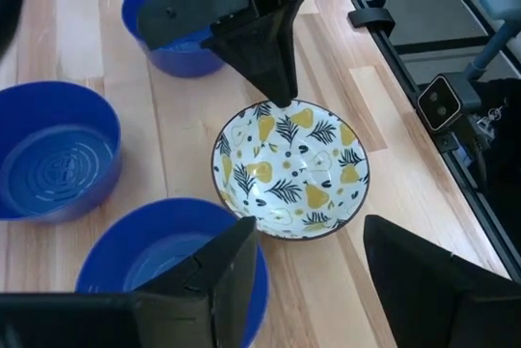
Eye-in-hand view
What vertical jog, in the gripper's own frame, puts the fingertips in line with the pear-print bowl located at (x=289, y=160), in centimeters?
2.6 cm down
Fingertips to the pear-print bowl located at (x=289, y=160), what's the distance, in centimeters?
17.1 cm
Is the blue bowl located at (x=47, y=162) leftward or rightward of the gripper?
Left
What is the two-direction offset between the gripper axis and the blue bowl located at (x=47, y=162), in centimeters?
21.8 cm left; 2.5 cm down
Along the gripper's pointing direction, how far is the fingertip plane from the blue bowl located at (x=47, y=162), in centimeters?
16.0 cm
